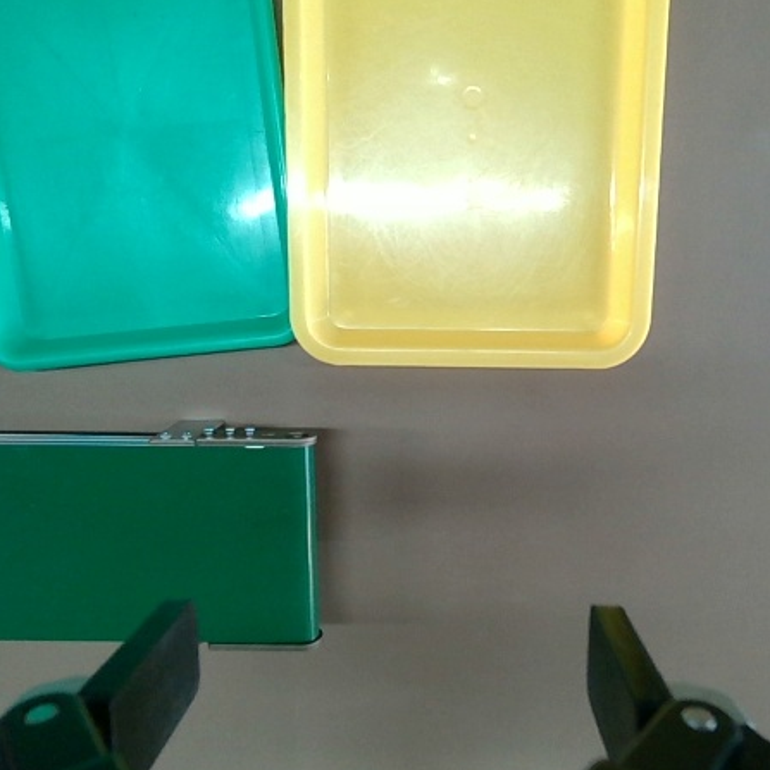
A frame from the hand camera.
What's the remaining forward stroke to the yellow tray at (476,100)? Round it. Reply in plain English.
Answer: The yellow tray at (476,100) lies ahead of the gripper tips, along the gripper axis, by 35 centimeters.
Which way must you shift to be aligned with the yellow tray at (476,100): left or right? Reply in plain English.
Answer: In the photo, the yellow tray at (476,100) is found to the right of the gripper.
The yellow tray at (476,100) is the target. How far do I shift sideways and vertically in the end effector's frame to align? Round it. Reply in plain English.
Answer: To center the yellow tray at (476,100) on the tool axis, the gripper moves 4 centimeters to the right and 22 centimeters up.
